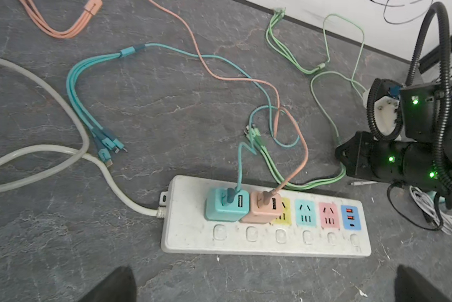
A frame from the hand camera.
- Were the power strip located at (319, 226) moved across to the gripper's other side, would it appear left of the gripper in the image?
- yes
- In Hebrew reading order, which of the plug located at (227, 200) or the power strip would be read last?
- the plug
